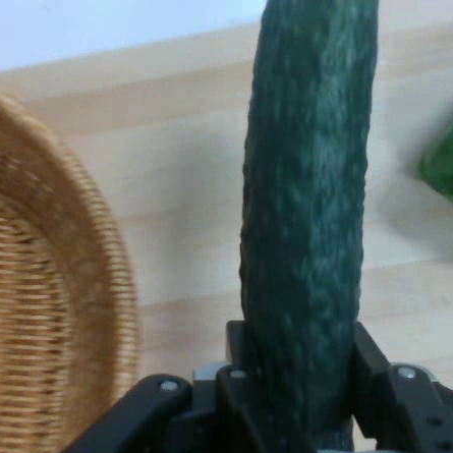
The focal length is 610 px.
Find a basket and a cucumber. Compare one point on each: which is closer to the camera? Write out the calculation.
Basket: pixel (4, 331), depth ≈ 31.5 cm
Cucumber: pixel (305, 165), depth ≈ 15.0 cm
Compare the depths: 15.0 < 31.5
Closer to the camera: cucumber
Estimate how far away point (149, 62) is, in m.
0.329
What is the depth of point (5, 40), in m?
0.337
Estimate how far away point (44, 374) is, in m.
0.311
